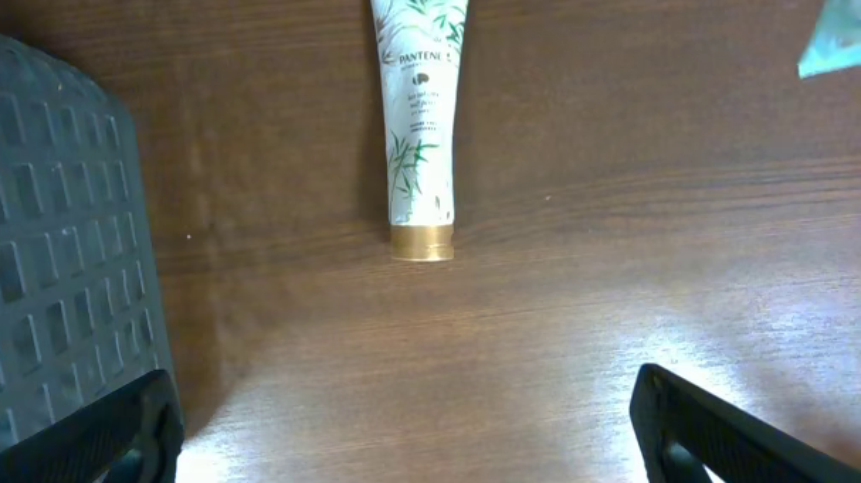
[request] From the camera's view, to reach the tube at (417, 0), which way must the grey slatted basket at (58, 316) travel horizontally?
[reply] Right.
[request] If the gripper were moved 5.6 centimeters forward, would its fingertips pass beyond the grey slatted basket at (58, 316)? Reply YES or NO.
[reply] NO.
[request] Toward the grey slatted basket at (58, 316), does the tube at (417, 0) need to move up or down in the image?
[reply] Down.
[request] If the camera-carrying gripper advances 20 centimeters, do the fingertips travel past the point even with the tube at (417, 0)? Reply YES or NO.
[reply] NO.
